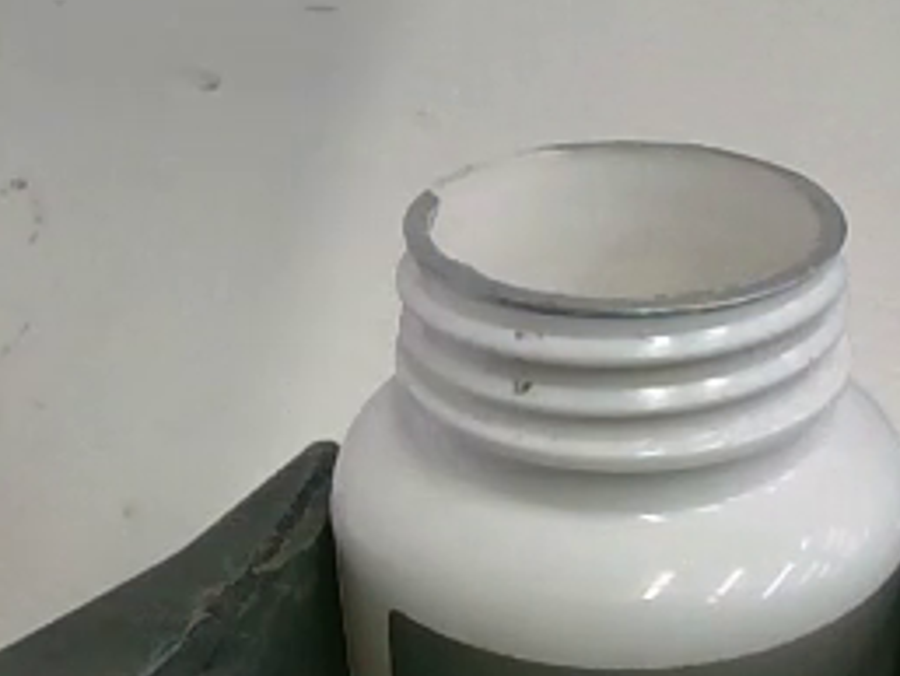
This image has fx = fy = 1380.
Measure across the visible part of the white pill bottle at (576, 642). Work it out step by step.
Real size ≈ 4.4 cm
Opposite edges: (351, 642), (894, 642)
Size in pixels = 894 - 351 = 543 px
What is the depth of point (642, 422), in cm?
9.8
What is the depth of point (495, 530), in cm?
10.1
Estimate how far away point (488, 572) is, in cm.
10.1
